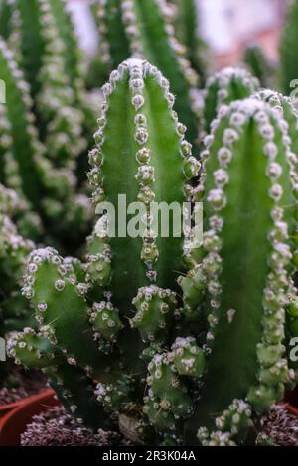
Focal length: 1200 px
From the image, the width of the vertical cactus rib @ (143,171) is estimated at 1.4 inches.
